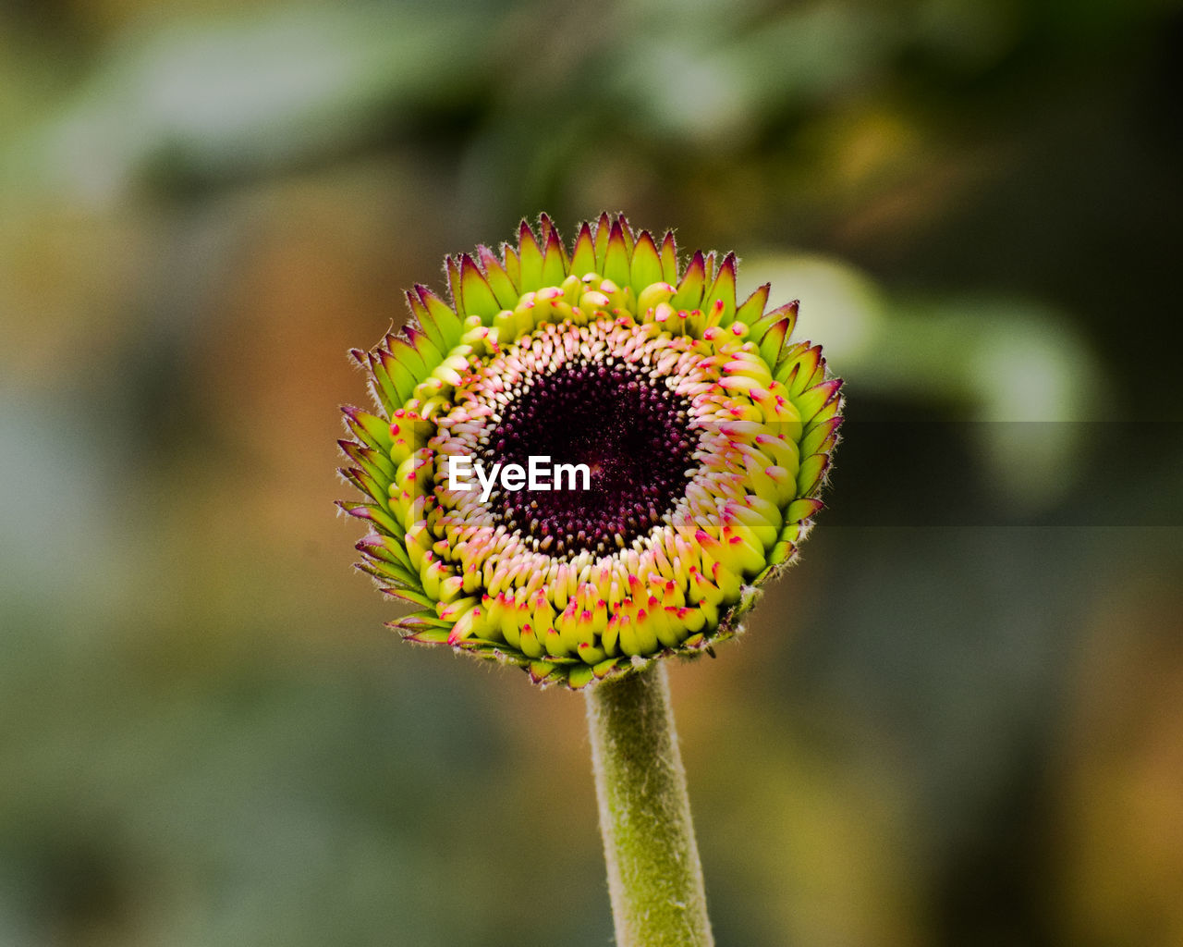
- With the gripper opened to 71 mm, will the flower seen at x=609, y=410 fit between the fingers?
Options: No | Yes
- Yes
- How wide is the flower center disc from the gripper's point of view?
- 13 mm
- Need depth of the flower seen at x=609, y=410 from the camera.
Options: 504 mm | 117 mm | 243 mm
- 117 mm
